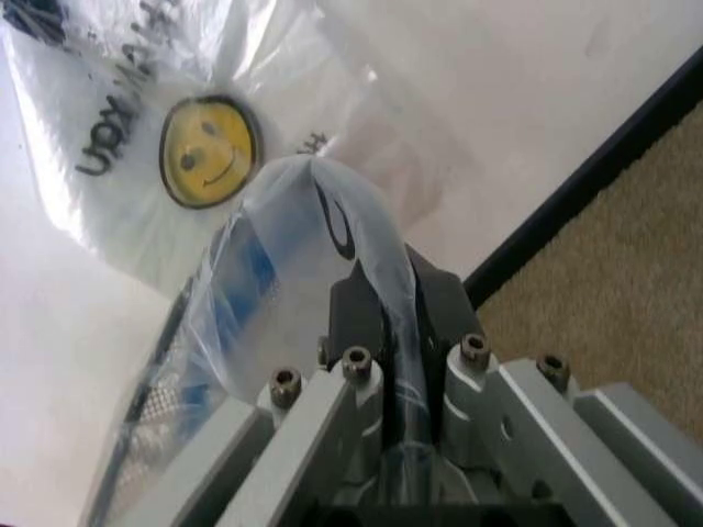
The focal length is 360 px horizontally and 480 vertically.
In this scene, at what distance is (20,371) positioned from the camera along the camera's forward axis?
503 mm

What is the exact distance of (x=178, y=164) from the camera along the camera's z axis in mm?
372

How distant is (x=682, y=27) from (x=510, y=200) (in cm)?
21.3

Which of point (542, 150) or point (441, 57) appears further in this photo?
point (542, 150)

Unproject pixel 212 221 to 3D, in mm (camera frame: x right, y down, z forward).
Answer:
(-155, -38, 410)

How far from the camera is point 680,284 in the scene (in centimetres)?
38.1

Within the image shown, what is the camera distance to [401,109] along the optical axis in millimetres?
386

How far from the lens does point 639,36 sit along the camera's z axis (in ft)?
1.257

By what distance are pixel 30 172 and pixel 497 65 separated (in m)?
0.497

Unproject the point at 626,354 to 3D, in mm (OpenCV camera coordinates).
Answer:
(311, 74, 395)

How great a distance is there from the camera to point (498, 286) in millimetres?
535

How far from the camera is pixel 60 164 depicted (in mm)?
344

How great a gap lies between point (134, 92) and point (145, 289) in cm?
20.5

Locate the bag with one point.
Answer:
(319, 209)

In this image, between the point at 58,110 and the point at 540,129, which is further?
the point at 540,129

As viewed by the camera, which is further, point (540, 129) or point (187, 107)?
point (540, 129)

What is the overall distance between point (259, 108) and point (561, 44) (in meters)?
0.318

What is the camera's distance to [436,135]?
40.6 cm
